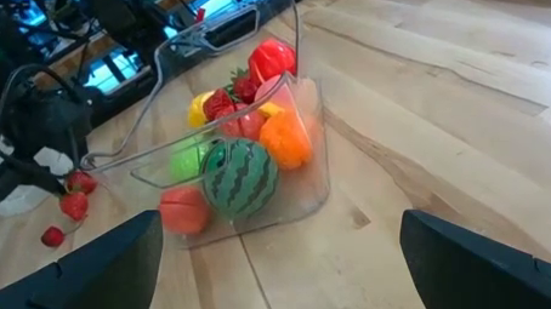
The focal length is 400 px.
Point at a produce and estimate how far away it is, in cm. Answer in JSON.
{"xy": [186, 213], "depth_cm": 31.7}
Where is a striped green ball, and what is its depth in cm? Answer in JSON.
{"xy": [239, 181], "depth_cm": 28.8}
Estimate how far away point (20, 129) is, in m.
0.424
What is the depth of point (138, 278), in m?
0.087
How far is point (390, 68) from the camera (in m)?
0.401
